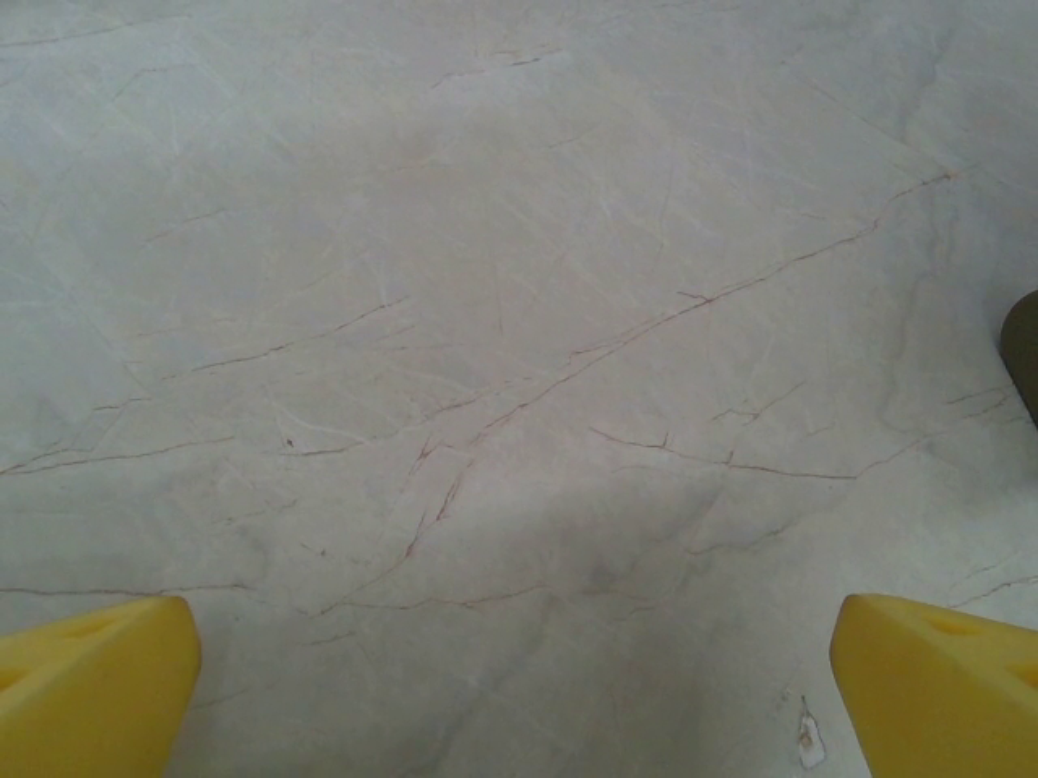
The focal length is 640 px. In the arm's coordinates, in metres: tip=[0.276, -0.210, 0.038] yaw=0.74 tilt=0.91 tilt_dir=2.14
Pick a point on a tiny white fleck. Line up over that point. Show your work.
Tiny white fleck: pixel (806, 741)
Going straight down, the gripper lands at: (487, 641)
Gap right in the picture ≈ 0.060 m
Gap up in the picture ≈ -0.017 m
Picture right, in the arm's axes = (cos(yaw), sin(yaw)) = (cos(0.74), sin(0.74)) = (0.738, 0.674)
Picture up, in the arm's axes = (-sin(yaw), cos(yaw)) = (-0.674, 0.738)
Move = gap right × picture right + gap up × picture up = 0.060 × (0.738, 0.674) + (-0.017) × (-0.674, 0.738) = (0.056, 0.028) m
New position = tip + move = (0.276, -0.210) + (0.056, 0.028) = (0.332, -0.182) m
Distance to move = √(0.056² + 0.028²) = 0.063 m
Lined up to begin with (within 0.02 m)? 0.063 ≥ 0.02, so no
